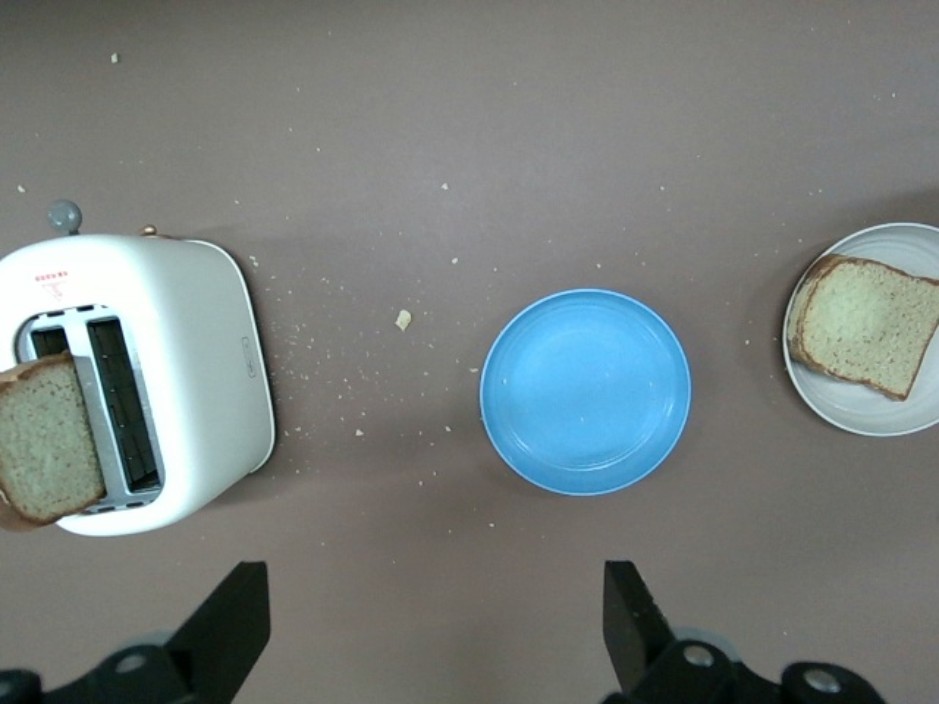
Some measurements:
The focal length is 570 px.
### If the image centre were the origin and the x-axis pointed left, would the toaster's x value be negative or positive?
positive

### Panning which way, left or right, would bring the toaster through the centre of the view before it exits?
left

